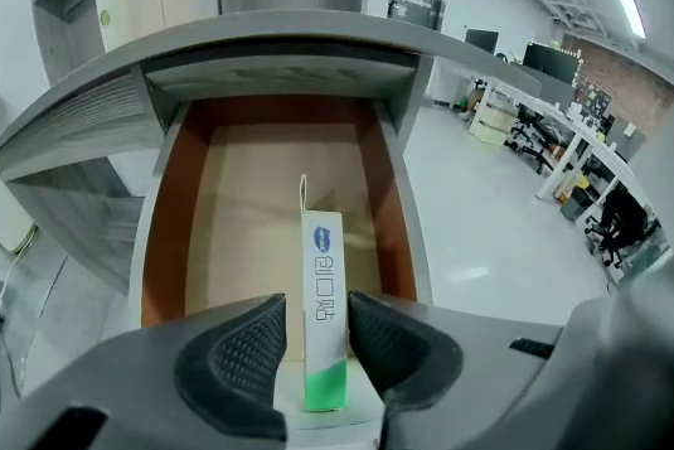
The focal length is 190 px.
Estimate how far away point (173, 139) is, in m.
0.140
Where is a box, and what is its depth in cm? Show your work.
Location: (323, 227)
Edge pixels: (302, 293), (345, 292)
Apparent span = √((345 - 302)² + (293 - 292)²) = 43 px
Physical span ≈ 2.2 cm
Distance from the camera = focal length · physical span / apparent span = 190 · 2.2 / 43 = 9.7 cm
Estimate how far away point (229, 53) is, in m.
0.107
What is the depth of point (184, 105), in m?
0.155
